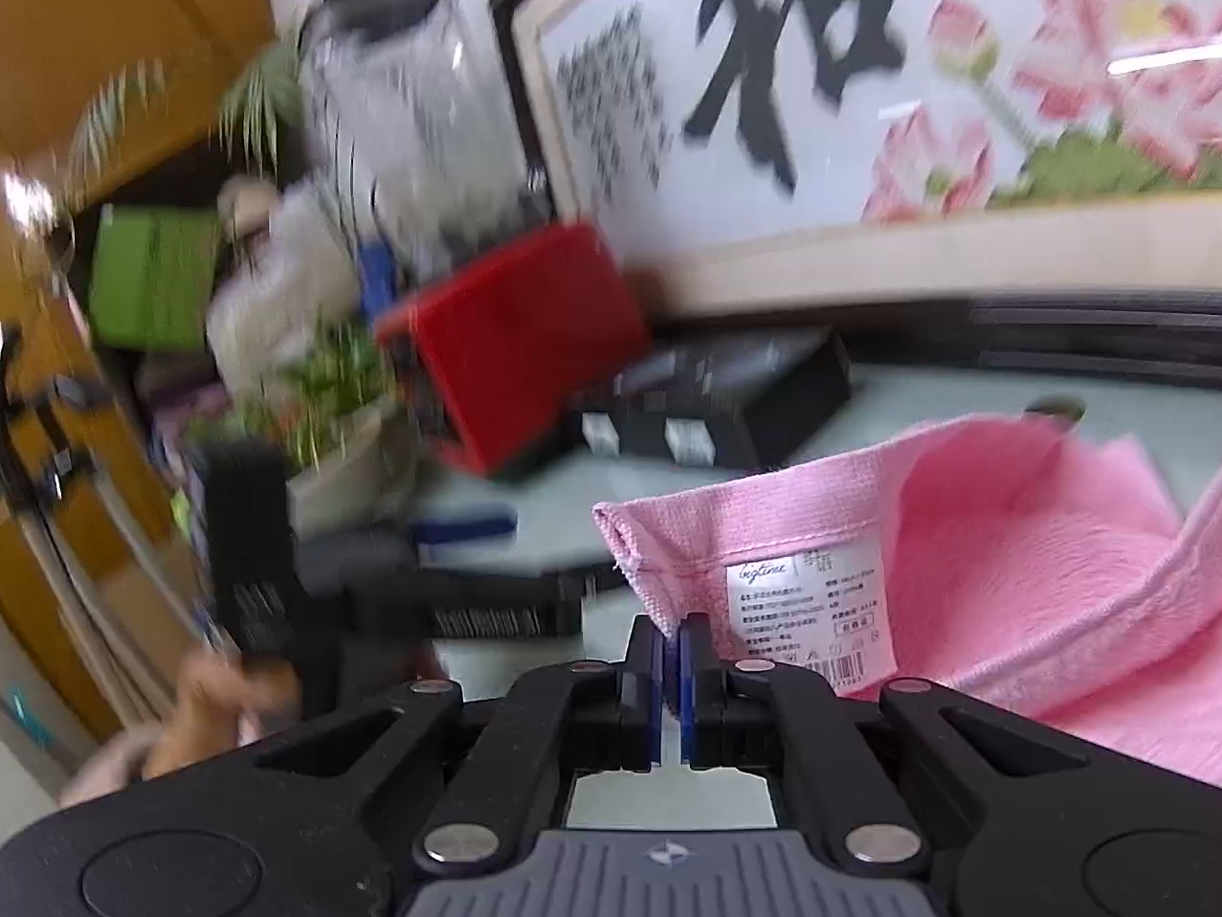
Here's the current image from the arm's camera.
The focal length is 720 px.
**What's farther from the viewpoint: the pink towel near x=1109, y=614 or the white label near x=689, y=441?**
The white label

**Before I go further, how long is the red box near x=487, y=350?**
0.214 m

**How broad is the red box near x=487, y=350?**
0.144 m

